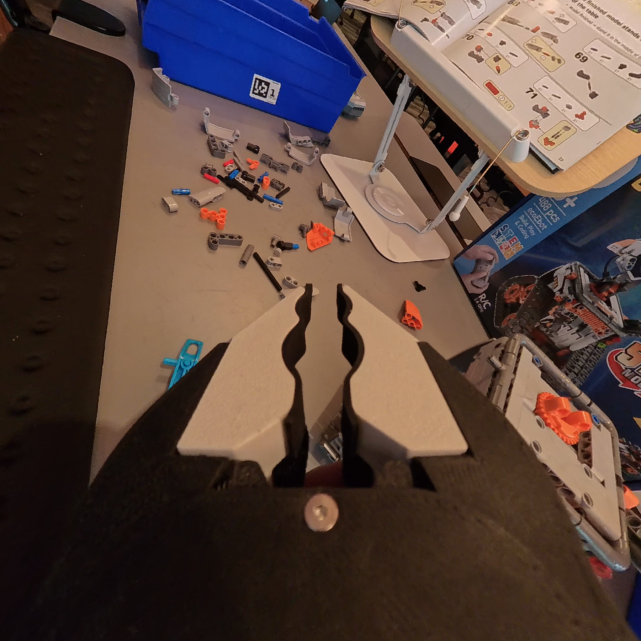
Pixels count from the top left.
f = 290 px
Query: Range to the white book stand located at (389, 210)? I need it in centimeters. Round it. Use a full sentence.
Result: The distance from the camera to the white book stand located at (389, 210) is 43 centimeters.
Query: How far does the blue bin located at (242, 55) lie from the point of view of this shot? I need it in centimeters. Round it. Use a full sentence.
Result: Relative to the camera, the blue bin located at (242, 55) sits at a depth of 37 centimeters.
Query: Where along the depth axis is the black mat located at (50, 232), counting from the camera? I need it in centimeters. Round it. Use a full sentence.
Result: The black mat located at (50, 232) lies at roughly 19 centimeters from the camera.
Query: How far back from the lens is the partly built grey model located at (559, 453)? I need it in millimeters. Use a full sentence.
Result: The camera is separated from the partly built grey model located at (559, 453) by 145 millimeters.
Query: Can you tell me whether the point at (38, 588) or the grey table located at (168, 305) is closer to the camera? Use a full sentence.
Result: Between the point at (38, 588) and the grey table located at (168, 305), the one that comes first in depth is the point at (38, 588).
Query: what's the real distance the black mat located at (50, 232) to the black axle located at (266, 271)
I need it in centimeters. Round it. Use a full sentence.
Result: The distance from the black mat located at (50, 232) to the black axle located at (266, 271) is 15 centimeters.
